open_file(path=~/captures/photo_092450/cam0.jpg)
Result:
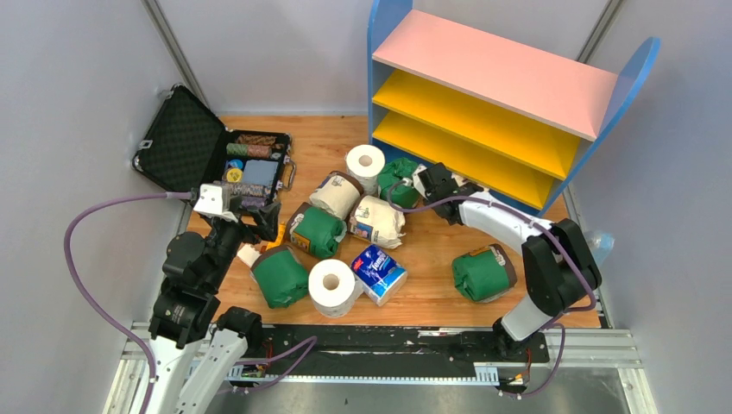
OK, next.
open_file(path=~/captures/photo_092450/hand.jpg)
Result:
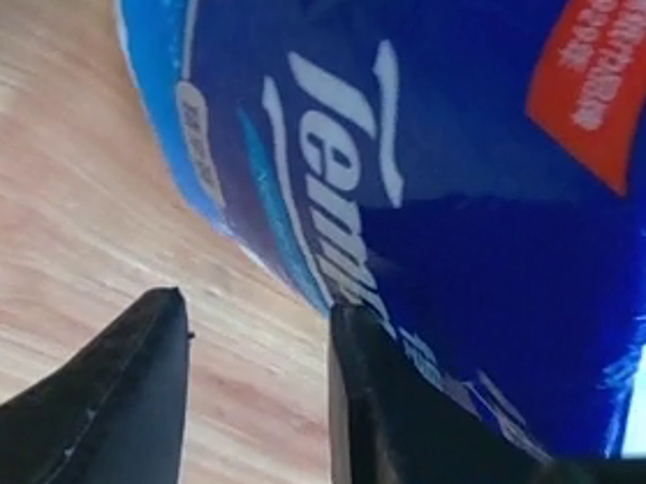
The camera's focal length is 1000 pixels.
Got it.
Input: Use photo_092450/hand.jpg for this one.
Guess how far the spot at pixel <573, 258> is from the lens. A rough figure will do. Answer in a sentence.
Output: Its depth is about 108 millimetres.
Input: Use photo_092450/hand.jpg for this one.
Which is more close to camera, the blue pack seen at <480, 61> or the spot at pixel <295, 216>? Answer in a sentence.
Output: The blue pack seen at <480, 61> is in front.
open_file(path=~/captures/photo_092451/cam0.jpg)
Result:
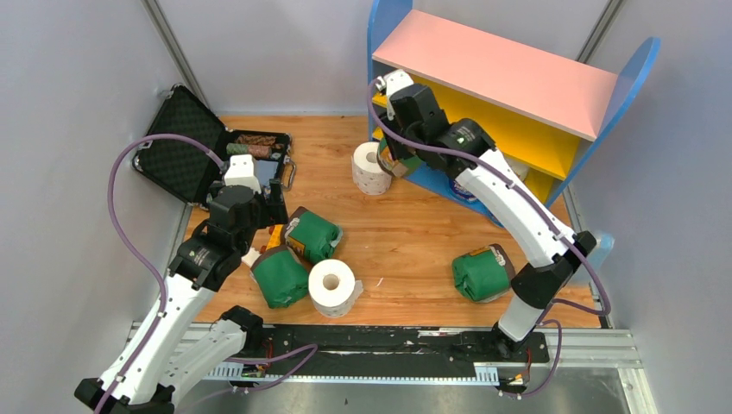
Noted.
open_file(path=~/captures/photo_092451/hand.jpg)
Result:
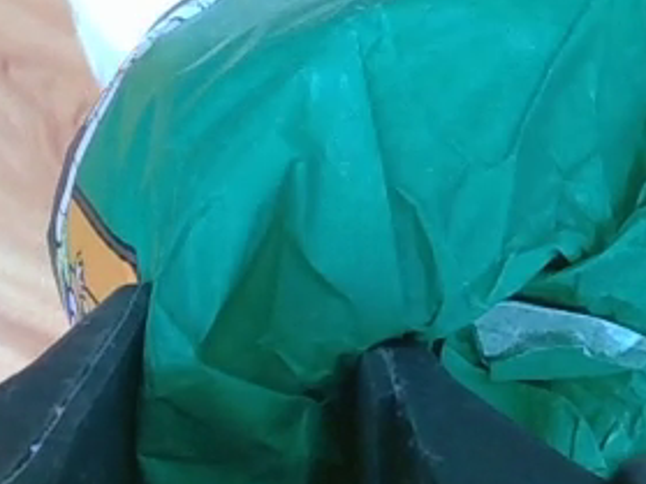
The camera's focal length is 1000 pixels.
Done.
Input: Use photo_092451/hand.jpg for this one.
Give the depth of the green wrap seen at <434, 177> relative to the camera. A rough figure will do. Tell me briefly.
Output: Roughly 124 millimetres.
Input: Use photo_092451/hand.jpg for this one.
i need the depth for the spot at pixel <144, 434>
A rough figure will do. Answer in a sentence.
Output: It's about 126 millimetres away.
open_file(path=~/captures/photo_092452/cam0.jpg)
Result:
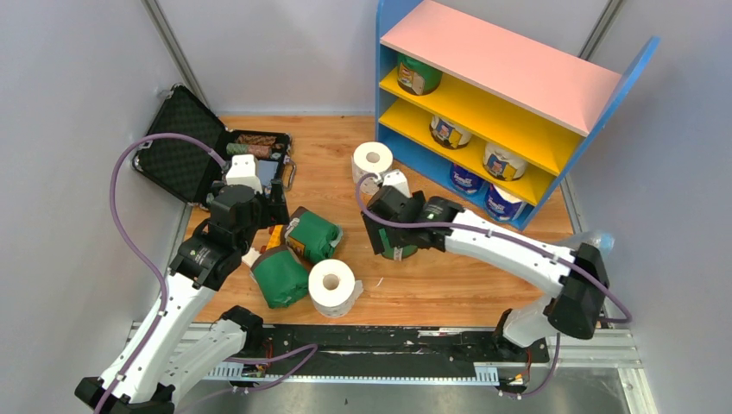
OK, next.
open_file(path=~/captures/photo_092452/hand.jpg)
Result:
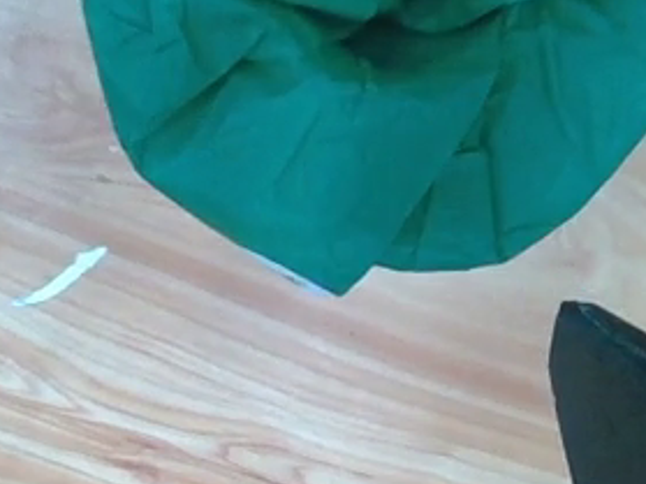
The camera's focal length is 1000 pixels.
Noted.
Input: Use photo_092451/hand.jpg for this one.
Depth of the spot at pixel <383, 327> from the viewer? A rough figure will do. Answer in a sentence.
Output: That's 122 millimetres.
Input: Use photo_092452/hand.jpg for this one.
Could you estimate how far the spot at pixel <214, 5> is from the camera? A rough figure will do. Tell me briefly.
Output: 158 millimetres.
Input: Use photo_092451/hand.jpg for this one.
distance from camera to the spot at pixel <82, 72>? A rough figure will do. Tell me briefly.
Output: 459 millimetres.
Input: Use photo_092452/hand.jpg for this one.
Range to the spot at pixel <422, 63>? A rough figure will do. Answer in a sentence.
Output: The camera is 168 millimetres from the spot at pixel <422, 63>.
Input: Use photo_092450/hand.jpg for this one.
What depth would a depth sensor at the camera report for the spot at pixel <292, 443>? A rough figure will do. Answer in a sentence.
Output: The depth is 295 millimetres.
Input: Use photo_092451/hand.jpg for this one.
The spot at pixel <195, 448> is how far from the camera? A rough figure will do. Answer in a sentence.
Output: It's 125 millimetres away.
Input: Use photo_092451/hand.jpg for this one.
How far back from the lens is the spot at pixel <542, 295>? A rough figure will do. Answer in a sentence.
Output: I'd say 136 millimetres.
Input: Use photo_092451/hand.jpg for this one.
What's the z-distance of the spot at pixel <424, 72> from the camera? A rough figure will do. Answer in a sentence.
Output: That's 124 millimetres.
